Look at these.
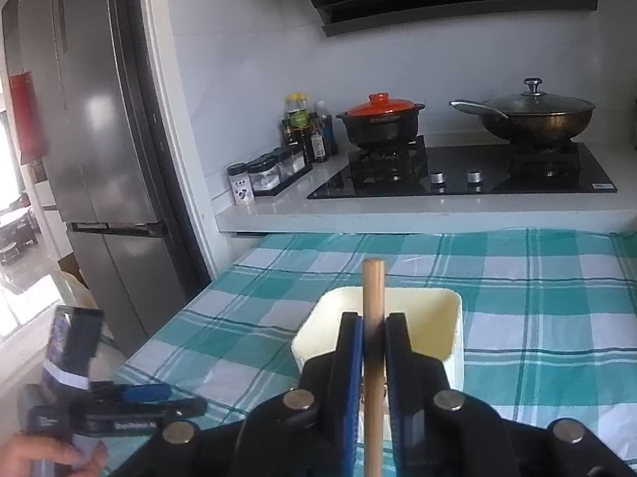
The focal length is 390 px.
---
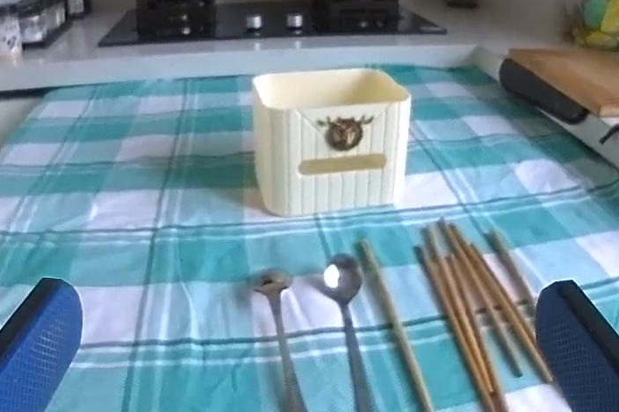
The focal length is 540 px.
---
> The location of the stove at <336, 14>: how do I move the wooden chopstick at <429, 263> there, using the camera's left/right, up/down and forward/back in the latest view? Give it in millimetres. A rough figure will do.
left by 47mm; up by 401mm; forward by 750mm
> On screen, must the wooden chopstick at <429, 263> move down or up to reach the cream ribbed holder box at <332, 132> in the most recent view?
up
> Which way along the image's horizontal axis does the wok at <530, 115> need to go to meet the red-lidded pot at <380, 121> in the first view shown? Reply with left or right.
left
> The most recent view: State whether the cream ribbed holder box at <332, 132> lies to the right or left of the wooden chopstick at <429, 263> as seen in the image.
left
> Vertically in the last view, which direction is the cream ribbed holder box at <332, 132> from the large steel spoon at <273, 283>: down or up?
up
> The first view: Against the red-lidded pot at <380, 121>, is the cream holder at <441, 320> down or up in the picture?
down
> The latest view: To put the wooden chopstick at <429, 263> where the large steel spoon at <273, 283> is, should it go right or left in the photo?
left
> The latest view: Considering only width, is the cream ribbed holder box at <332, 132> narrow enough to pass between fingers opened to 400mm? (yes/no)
yes
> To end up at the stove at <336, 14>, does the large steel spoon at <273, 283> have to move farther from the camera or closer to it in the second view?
farther
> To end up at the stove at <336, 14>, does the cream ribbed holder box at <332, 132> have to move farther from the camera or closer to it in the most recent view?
farther
